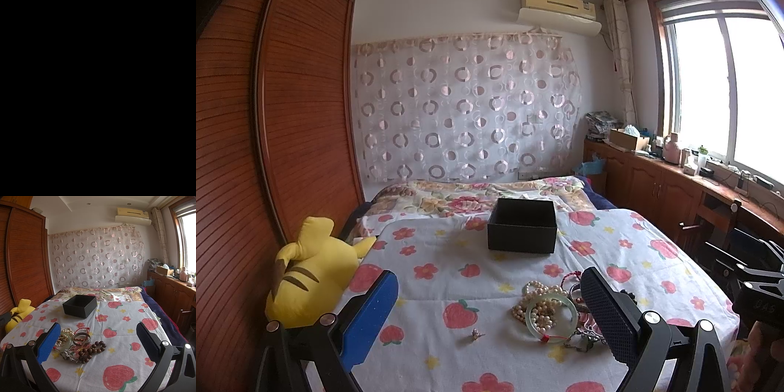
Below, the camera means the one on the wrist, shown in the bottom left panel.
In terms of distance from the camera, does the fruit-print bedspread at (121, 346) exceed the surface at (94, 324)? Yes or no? No.
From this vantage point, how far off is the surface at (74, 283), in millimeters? About 2320 mm.
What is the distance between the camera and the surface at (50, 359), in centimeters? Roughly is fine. About 19 cm.
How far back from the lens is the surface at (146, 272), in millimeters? About 2067 mm.
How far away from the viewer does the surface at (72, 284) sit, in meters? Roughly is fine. About 2.33 m.
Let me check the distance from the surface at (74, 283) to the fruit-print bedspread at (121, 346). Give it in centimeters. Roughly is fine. About 222 cm.
